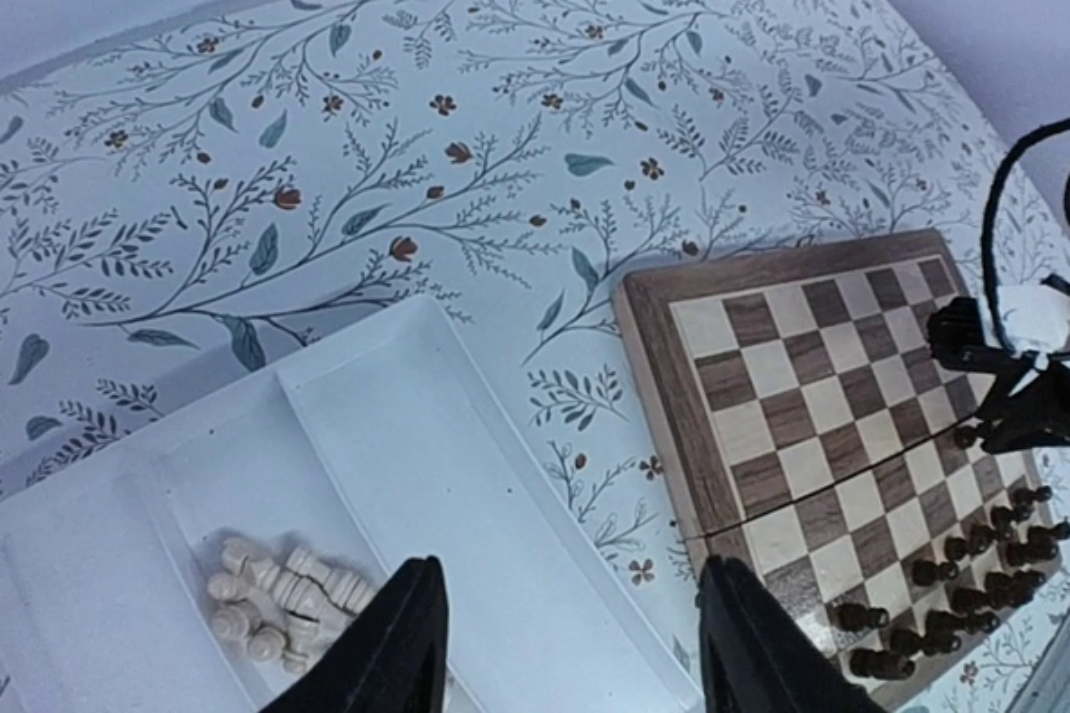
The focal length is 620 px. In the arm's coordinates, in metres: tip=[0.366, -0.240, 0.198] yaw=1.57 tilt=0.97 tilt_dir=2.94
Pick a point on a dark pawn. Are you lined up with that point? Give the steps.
Dark pawn: at (868, 663)
Spot straight below the gripper: (455, 580)
Gap right in the picture ~ 0.203 m
Gap up in the picture ~ -0.055 m
Picture right, in the arm's axes = (cos(yaw), sin(yaw)) = (cos(1.57), sin(1.57)) = (0.001, 1.000)
Picture up, in the arm's axes = (-sin(yaw), cos(yaw)) = (-1.000, 0.001)
Move = gap right * picture right + gap up * picture up = 0.203 * (0.001, 1.000) + (-0.055) * (-1.000, 0.001) = (0.055, 0.203) m
Goal = tip + move = (0.366, -0.240) + (0.055, 0.203) = (0.421, -0.037) m
Length of the move = sqrt(0.055**2 + 0.203**2) = 0.210 m
Lined up (within 0.02 m)? 0.210 >= 0.02, so no
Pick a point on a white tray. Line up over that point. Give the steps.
White tray: at (370, 446)
Spot straight below the gripper: (455, 580)
Gap right in the picture ~ -0.043 m
Gap up in the picture ~ 0.060 m
Picture right, in the arm's axes = (cos(yaw), sin(yaw)) = (cos(1.57), sin(1.57)) = (0.001, 1.000)
Picture up, in the arm's axes = (-sin(yaw), cos(yaw)) = (-1.000, 0.001)
Move = gap right * picture right + gap up * picture up = -0.043 * (0.001, 1.000) + 0.060 * (-1.000, 0.001) = (-0.060, -0.043) m
Goal = tip + move = (0.366, -0.240) + (-0.060, -0.043) = (0.306, -0.283) m
Length of the move = sqrt((-0.060)**2 + (-0.043)**2) = 0.074 m
Lined up to begin with (within 0.02 m)? 0.074 >= 0.02, so no
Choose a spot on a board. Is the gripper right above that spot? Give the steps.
Board: at (803, 410)
Spot straight below the gripper: (455, 580)
Gap right in the picture ~ 0.181 m
Gap up in the picture ~ 0.088 m
Picture right, in the arm's axes = (cos(yaw), sin(yaw)) = (cos(1.57), sin(1.57)) = (0.001, 1.000)
Picture up, in the arm's axes = (-sin(yaw), cos(yaw)) = (-1.000, 0.001)
Move = gap right * picture right + gap up * picture up = 0.181 * (0.001, 1.000) + 0.088 * (-1.000, 0.001) = (-0.088, 0.181) m
Goal = tip + move = (0.366, -0.240) + (-0.088, 0.181) = (0.278, -0.059) m
Length of the move = sqrt((-0.088)**2 + 0.181**2) = 0.201 m
Lined up (within 0.02 m)? 0.201 >= 0.02, so no
